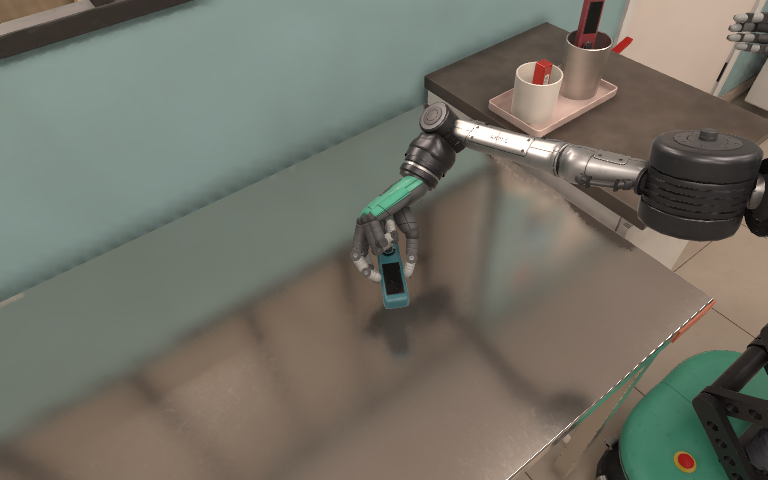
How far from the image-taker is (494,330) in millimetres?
740

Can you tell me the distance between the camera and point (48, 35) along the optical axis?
0.66m

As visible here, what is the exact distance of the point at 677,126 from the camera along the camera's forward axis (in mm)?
962

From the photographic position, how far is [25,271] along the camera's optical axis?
2.798 ft

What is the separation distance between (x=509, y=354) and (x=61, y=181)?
2.470ft

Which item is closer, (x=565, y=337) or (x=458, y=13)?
(x=565, y=337)

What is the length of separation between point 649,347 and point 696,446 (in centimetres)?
66.2

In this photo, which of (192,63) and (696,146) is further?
(192,63)

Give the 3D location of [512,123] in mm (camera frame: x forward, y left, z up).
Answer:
(989, -257, 233)

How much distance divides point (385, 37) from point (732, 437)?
1079 millimetres

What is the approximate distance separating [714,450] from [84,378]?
51.74 inches

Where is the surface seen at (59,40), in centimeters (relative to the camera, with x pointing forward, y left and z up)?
(67.4, 44.2, 27.2)

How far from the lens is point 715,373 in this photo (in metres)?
1.28

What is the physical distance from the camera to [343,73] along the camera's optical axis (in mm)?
1000

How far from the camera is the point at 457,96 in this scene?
107.1 cm

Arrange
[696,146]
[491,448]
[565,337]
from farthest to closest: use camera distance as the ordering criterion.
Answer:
[565,337] → [491,448] → [696,146]

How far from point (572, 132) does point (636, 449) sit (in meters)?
0.77

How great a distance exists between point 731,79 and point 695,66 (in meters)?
0.50

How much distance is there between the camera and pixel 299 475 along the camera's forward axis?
2.028 feet

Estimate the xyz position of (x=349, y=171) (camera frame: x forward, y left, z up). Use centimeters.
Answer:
(100.1, 7.0, 13.9)

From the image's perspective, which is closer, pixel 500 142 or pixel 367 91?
pixel 500 142

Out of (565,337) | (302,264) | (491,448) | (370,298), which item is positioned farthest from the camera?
(302,264)

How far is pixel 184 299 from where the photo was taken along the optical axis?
80.9 cm
